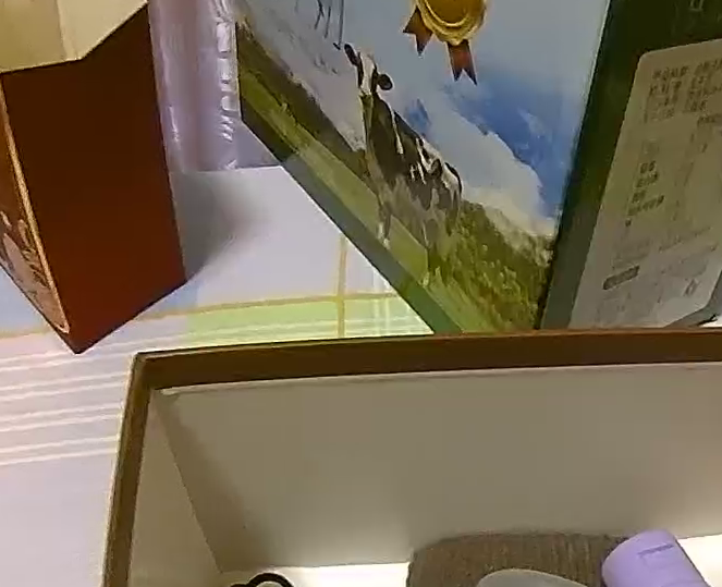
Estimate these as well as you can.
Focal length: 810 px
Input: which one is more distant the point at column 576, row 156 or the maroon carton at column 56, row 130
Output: the maroon carton at column 56, row 130
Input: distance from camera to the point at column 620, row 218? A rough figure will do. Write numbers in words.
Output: two hundred sixty-seven millimetres
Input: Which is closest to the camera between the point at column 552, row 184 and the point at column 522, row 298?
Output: the point at column 552, row 184
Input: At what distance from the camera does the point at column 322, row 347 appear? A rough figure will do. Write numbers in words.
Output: two hundred four millimetres
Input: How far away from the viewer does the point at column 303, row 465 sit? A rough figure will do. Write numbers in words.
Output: two hundred thirty-three millimetres
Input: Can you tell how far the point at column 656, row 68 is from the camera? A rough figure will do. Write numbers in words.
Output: two hundred twenty-four millimetres
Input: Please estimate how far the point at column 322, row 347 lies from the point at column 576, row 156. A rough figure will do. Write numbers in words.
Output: ninety-seven millimetres
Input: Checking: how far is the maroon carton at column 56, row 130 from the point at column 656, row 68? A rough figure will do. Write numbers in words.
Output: two hundred ten millimetres
